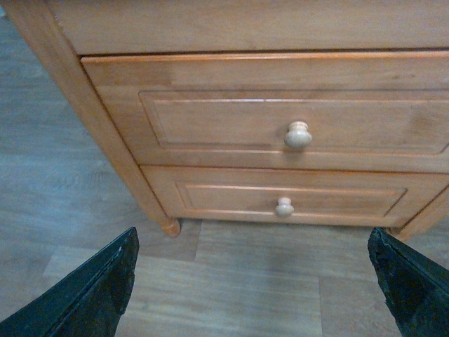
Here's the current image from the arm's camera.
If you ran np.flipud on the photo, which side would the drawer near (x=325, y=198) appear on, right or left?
right
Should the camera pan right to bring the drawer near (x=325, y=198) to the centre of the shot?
yes
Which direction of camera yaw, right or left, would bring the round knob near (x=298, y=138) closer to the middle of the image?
right
